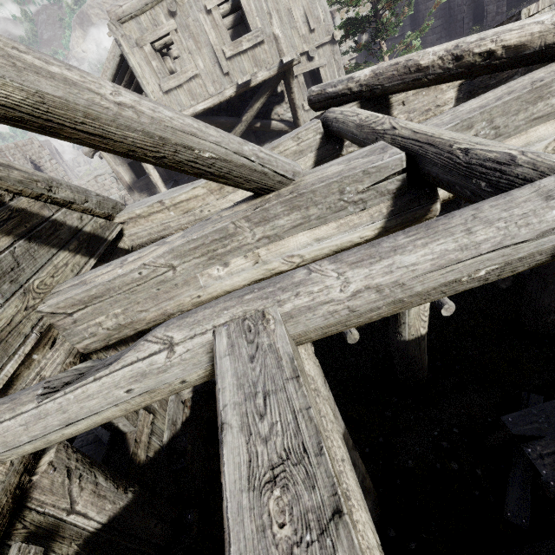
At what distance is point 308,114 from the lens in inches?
478

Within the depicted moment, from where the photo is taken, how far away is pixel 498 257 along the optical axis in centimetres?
140

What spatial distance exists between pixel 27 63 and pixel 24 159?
30.9m

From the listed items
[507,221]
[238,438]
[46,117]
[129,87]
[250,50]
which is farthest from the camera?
[129,87]

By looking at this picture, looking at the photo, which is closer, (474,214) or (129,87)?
(474,214)

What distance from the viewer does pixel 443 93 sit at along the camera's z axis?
4.80 m

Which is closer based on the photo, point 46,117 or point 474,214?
point 474,214

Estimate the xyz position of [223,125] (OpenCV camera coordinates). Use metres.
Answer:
(-2.10, -5.89, 10.74)

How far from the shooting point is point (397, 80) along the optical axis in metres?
4.04

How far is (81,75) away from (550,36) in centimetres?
437

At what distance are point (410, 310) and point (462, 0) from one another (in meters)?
26.9

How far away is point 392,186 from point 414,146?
0.40 m

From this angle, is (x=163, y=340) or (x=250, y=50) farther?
(x=250, y=50)

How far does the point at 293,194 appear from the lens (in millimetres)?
2689

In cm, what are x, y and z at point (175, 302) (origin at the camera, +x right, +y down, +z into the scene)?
(-114, 28, 310)

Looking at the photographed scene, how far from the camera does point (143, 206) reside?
5.00m

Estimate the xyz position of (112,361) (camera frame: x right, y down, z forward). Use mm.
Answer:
(-1038, 526, 1743)

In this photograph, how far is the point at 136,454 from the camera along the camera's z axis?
12.5 feet

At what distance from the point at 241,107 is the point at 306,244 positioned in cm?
1109

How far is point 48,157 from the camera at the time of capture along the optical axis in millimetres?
26125

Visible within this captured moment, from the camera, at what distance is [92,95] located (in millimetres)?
1725

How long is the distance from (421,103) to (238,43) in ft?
22.9

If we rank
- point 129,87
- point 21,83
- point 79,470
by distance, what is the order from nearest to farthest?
point 21,83, point 79,470, point 129,87
